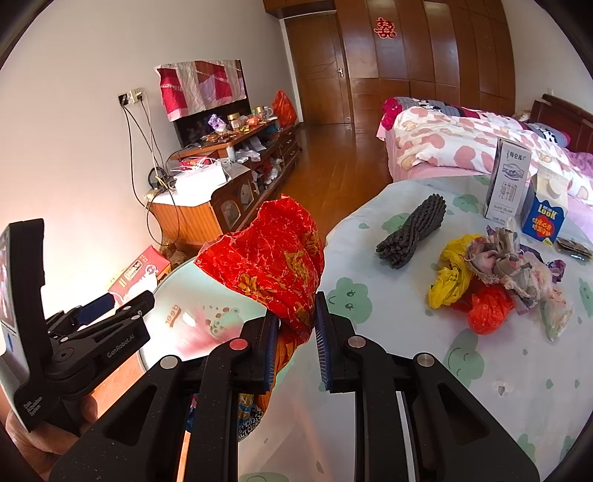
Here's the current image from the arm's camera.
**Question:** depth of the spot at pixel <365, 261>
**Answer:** 0.24m

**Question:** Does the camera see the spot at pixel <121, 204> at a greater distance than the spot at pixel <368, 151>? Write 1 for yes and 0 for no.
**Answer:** 0

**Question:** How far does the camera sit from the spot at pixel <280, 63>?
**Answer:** 2.73m

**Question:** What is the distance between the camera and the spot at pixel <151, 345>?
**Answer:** 0.23m

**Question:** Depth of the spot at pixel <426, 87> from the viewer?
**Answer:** 2.18m

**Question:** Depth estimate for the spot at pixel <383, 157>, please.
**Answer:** 2.10m

